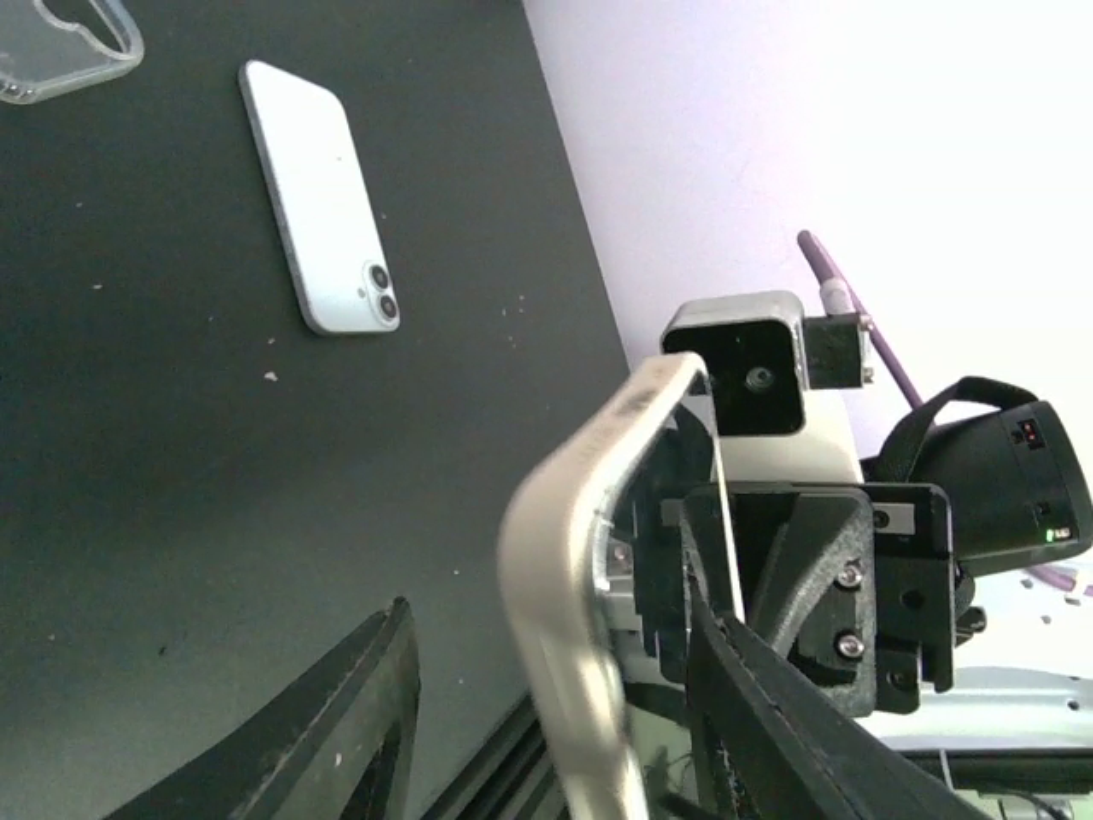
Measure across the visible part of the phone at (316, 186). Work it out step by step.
Actual size ≈ 14.7 cm
Edges: (286, 73), (356, 332)
Size in the image = √((356 − 286)² + (332 − 73)²) = 268 px
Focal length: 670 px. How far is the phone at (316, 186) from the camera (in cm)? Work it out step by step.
Depth = focal length × actual size ÷ size in the image = 670 × 14.7 ÷ 268 = 36.8 cm
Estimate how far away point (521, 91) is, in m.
0.674
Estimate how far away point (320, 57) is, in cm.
39.8
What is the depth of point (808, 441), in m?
0.218
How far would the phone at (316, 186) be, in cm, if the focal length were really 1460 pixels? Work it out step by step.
Depth = focal length × actual size ÷ size in the image = 1460 × 14.7 ÷ 268 = 80.1 cm
